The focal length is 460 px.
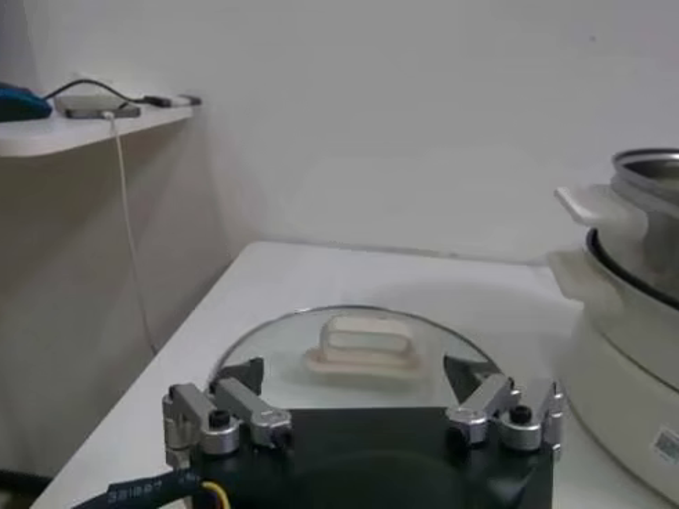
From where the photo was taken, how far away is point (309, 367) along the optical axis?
1.357 ft

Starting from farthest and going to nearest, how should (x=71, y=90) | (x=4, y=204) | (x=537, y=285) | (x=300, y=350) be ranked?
1. (x=4, y=204)
2. (x=537, y=285)
3. (x=71, y=90)
4. (x=300, y=350)

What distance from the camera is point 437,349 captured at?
487 millimetres

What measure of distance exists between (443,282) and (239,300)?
0.281 metres

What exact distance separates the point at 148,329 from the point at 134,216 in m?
0.226

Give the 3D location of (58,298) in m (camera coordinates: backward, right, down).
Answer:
(-0.866, -0.545, 0.085)

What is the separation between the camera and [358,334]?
402 mm

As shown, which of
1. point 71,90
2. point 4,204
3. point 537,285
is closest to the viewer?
point 71,90

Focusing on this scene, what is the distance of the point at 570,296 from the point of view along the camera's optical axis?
35.9 cm

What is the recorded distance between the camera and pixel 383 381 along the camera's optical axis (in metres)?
0.437

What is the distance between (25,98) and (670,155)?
0.652 m

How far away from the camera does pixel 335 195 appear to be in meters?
0.717

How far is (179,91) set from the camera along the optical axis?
69.5 centimetres

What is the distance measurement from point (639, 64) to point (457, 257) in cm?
35.0

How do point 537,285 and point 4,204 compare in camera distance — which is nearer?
point 537,285

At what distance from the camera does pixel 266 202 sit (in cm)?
73.8

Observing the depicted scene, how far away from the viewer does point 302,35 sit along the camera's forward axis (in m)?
0.642

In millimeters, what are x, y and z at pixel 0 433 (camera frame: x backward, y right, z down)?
(-1039, -796, 420)

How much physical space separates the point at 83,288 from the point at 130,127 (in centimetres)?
44.2

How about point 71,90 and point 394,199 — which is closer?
point 71,90

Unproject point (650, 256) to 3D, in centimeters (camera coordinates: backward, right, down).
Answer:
(-31.2, 21.3, 0.1)

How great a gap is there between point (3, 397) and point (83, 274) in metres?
0.425
